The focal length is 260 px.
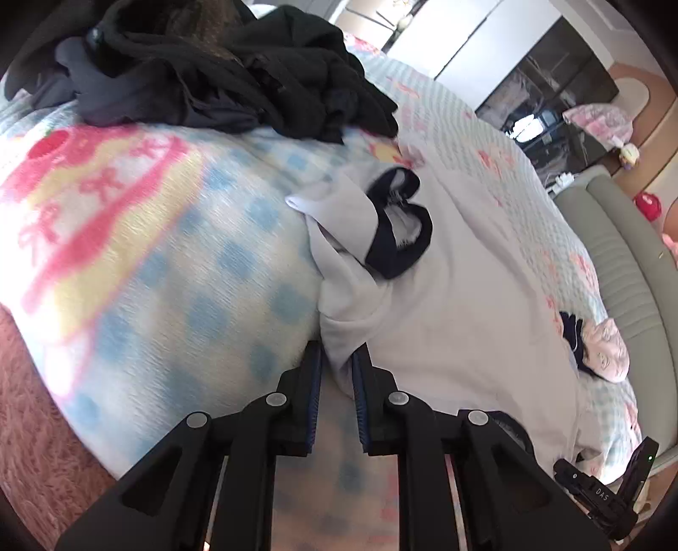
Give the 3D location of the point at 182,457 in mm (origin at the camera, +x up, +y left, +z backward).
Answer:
(-47, 40, -49)

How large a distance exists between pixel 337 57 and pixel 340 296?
0.870 ft

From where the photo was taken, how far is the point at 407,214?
0.167 metres

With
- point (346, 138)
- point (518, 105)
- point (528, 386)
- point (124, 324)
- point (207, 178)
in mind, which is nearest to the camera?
point (124, 324)

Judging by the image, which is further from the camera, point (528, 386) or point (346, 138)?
point (346, 138)

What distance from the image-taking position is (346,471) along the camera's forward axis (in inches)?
3.84

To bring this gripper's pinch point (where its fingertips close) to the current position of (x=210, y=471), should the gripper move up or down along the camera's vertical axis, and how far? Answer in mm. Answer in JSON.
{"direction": "down", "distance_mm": 20}

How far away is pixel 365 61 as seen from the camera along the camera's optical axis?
63.5cm

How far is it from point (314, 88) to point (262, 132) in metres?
0.064

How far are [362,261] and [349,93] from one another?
0.683 feet

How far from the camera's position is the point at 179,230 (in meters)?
0.093

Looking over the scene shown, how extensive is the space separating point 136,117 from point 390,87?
0.679 metres

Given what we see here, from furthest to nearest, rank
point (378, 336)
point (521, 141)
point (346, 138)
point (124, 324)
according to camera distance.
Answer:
1. point (521, 141)
2. point (346, 138)
3. point (378, 336)
4. point (124, 324)

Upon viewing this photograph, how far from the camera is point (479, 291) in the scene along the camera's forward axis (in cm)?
20.2

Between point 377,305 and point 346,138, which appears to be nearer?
point 377,305

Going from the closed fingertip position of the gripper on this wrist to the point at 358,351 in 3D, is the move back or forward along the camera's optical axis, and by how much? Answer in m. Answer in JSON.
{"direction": "back", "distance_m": 0.020}

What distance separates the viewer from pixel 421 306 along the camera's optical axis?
160mm

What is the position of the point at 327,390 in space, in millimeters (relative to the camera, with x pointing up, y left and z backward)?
(-50, 2, -112)

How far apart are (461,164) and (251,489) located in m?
0.626

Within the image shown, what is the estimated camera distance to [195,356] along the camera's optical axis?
82 mm

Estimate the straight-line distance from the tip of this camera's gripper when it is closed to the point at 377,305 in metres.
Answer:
0.032

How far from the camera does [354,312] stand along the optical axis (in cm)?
12.4

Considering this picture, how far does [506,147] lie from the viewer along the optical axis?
84.6cm

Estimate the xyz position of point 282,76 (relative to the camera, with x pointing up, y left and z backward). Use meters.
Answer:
(0.156, 0.038, -0.151)

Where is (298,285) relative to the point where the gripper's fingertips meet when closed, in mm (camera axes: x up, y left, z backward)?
(33, 15, 9)

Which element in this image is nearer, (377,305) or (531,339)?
(377,305)

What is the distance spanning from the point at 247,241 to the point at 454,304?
14.8 centimetres
